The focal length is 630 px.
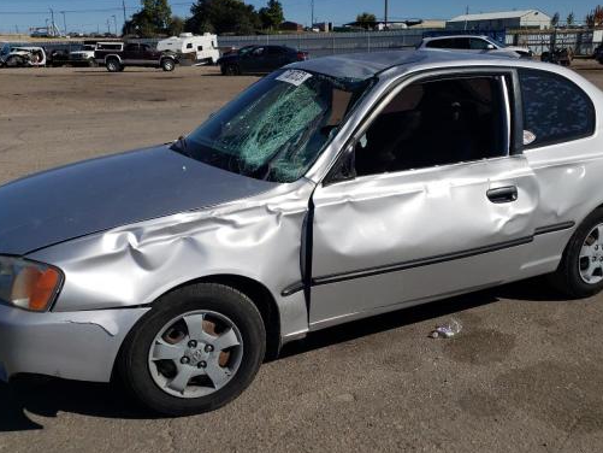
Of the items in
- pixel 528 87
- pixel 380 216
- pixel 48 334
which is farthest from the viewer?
pixel 528 87

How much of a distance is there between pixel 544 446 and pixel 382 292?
1041mm

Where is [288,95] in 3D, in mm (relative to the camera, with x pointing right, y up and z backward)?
(-79, 777, -3736)

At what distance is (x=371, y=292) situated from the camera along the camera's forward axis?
3289 mm

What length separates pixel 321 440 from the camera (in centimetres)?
283

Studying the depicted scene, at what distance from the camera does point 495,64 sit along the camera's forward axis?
372 cm

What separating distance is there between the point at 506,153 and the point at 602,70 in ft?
109

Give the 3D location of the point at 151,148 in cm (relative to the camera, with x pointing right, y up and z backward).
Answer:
(-100, 52, -418)

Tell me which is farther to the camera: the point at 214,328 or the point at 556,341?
the point at 556,341

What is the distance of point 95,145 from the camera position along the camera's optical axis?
10356mm

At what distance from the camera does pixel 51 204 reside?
10.2 feet

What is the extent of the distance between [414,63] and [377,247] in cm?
112

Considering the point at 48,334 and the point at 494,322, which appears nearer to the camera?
the point at 48,334

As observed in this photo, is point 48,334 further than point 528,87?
No

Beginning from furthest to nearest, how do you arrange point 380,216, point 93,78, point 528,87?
point 93,78
point 528,87
point 380,216

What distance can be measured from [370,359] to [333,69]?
5.56ft

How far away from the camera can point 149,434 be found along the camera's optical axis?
2.86m

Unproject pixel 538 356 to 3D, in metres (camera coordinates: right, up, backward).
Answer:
(1.34, -0.73, -3.60)

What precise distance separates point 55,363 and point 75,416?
49 centimetres

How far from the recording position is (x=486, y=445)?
280cm

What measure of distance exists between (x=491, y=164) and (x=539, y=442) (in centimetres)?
152

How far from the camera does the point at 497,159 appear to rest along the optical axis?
362 cm

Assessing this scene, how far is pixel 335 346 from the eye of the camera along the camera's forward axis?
368 centimetres
